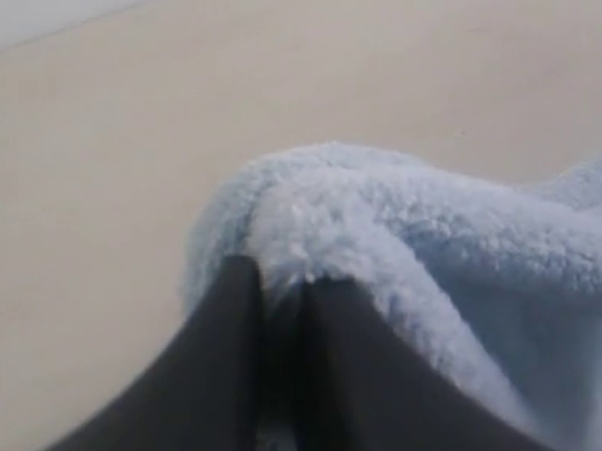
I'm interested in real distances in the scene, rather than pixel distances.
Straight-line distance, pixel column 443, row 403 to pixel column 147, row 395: 29 millimetres.
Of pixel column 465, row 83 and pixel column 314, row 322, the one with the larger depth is pixel column 465, row 83.
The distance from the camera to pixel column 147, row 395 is 77 millimetres.
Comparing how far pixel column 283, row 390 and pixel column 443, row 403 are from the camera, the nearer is pixel column 443, row 403.
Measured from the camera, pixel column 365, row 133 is 672 millimetres away.
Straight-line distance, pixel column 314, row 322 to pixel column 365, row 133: 586 millimetres.
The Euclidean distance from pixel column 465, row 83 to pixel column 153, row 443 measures 676 millimetres.
